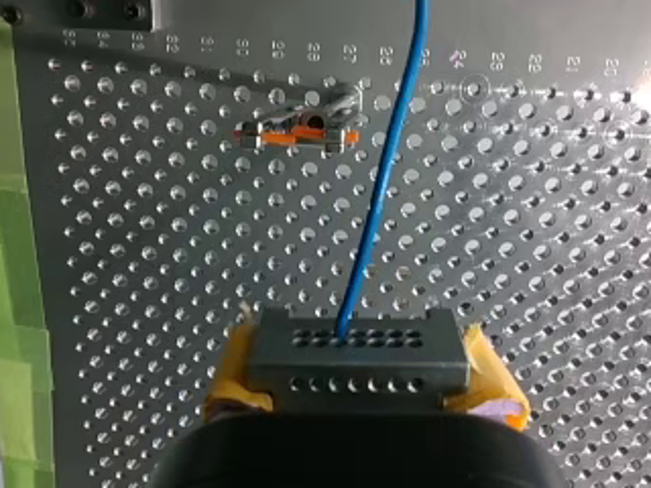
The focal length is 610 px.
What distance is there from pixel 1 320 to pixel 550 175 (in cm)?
36.2

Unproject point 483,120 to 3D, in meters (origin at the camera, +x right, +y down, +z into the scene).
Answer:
(0.088, -0.069, 0.341)

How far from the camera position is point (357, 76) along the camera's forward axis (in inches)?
13.49

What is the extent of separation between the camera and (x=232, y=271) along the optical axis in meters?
0.39

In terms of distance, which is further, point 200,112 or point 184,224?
point 184,224

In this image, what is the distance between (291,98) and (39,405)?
278 mm

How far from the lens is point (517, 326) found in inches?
14.77

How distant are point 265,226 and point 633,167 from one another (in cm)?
21.4

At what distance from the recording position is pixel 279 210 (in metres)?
0.37

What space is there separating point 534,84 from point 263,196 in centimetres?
16.5

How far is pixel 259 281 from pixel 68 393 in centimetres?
16.2

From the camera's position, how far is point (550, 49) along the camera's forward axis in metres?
0.33

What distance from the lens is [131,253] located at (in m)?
0.39

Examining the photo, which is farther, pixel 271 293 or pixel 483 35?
pixel 271 293

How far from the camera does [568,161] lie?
0.34 m

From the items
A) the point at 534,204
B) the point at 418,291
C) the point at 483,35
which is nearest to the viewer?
the point at 483,35

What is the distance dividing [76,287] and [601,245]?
0.33 m

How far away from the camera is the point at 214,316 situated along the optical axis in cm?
40.0

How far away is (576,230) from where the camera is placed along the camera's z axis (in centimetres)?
35.2

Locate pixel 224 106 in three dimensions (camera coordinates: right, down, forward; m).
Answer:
(-0.058, -0.079, 0.357)

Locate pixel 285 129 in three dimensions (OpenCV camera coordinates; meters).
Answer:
(-0.013, -0.038, 0.204)

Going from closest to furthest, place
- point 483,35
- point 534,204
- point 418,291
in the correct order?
point 483,35
point 534,204
point 418,291

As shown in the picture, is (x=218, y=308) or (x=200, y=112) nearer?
(x=200, y=112)
